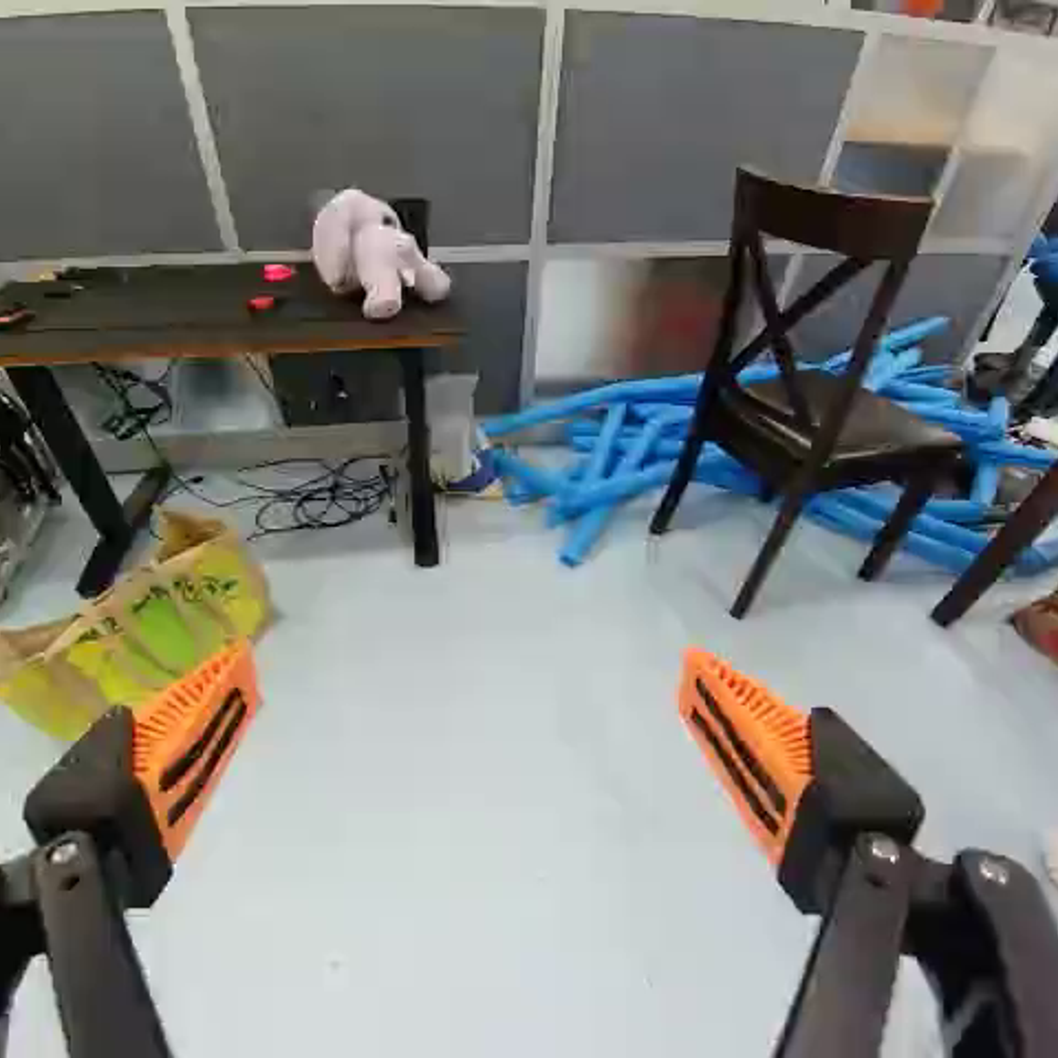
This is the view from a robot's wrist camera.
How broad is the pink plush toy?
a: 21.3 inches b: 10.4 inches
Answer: b
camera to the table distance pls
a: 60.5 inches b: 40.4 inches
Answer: b
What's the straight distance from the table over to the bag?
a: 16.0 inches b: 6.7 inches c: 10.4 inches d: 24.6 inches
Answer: d
